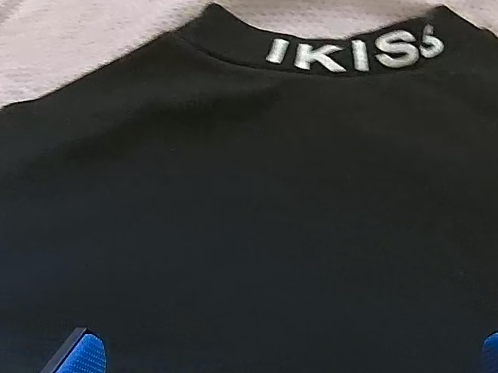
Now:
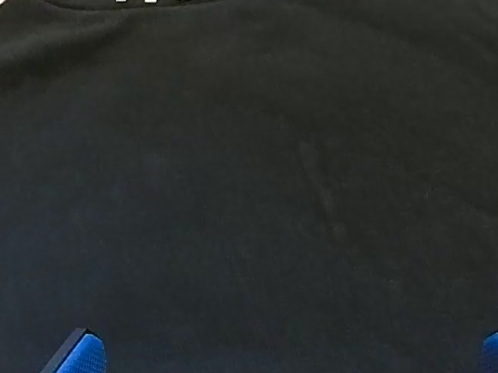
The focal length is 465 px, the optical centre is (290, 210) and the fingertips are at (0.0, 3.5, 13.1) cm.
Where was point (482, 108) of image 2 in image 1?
out of view
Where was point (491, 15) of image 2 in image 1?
out of view
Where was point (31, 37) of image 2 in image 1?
[185, 82]
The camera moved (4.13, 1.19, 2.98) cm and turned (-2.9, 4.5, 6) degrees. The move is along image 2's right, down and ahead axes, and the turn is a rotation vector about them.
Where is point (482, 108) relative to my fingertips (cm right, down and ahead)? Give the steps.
Match in image 1: out of view, so can't triangulate
Estimated depth ≈ 15.7 cm
Right of the camera ≈ 7.0 cm
Down from the camera ≈ -3.7 cm
From the fingertips = (right, down, depth) - fingertips = (7.0, -3.7, 15.7) - (0.0, 3.5, 13.1) = (7.0, -7.2, 2.6) cm
Is that point where the fingertips would close? no
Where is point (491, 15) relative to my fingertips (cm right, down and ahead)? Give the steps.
Match in image 1: out of view, so can't triangulate
Estimated depth ≈ 17.8 cm
Right of the camera ≈ 8.9 cm
Down from the camera ≈ -8.6 cm
From the fingertips = (right, down, depth) - fingertips = (8.9, -8.6, 17.8) - (0.0, 3.5, 13.1) = (8.9, -12.1, 4.7) cm
Is that point where the fingertips would close? no
